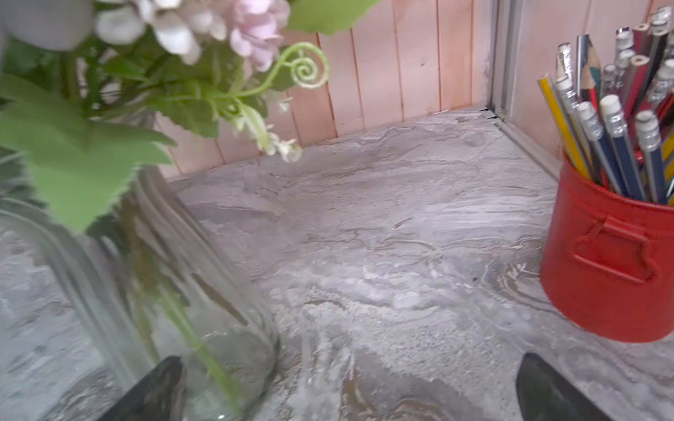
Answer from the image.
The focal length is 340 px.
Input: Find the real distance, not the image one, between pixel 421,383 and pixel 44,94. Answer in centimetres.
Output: 25.7cm
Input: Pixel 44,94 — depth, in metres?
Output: 0.101m
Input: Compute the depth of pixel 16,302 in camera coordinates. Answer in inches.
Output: 16.6in
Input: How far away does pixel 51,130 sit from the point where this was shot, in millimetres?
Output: 90mm
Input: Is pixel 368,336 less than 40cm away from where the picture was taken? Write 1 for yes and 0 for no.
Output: 1
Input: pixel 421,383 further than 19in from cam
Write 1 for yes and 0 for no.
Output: 0
